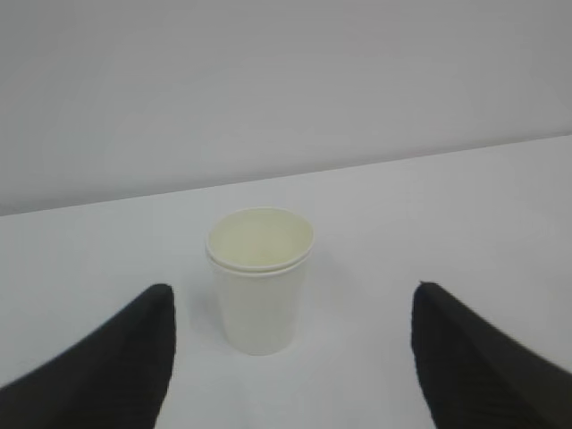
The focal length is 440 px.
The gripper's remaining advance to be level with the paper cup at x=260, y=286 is 5.2 inches.
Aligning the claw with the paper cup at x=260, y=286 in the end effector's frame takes 0.7 inches to the left and 2.9 inches down.
